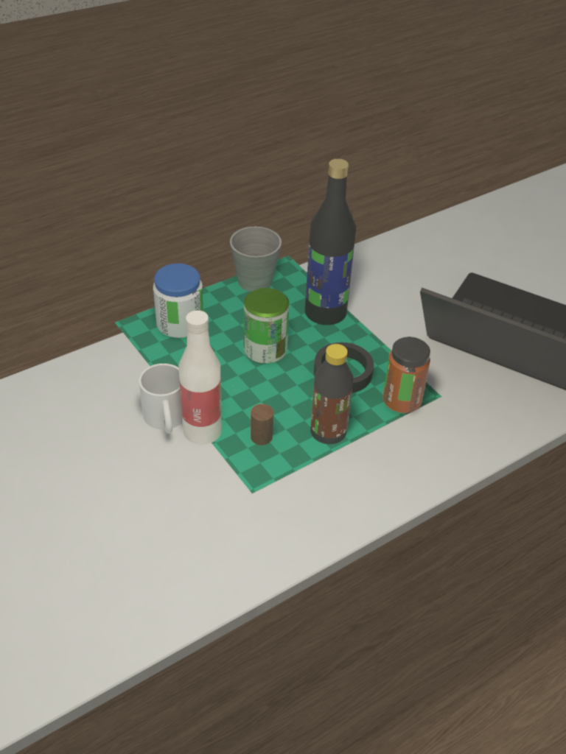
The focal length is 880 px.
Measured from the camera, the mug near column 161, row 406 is 1.32 m away.
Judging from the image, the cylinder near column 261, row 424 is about 0.07 m long.
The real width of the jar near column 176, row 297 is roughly 0.08 m.
